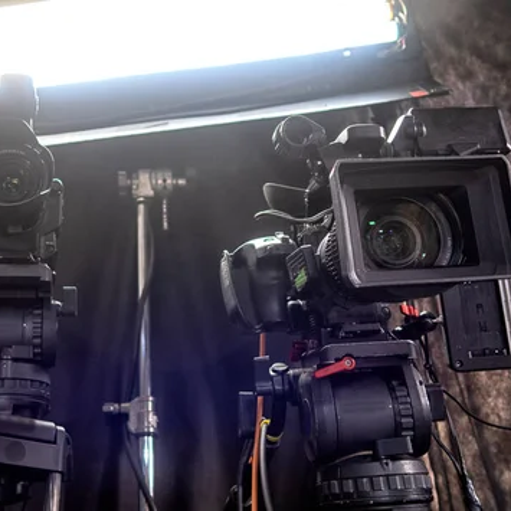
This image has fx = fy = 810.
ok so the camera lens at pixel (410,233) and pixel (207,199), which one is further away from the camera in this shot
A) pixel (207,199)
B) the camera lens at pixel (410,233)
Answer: A)
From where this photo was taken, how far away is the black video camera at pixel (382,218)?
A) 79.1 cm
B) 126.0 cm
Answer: A)
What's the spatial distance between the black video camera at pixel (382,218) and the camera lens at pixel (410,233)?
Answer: 3.1 cm
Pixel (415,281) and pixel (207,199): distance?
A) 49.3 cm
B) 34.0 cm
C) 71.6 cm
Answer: A)
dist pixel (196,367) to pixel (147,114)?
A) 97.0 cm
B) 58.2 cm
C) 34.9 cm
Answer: C)
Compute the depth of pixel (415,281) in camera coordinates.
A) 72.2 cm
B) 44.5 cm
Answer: A)
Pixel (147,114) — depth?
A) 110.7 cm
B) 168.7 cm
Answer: A)
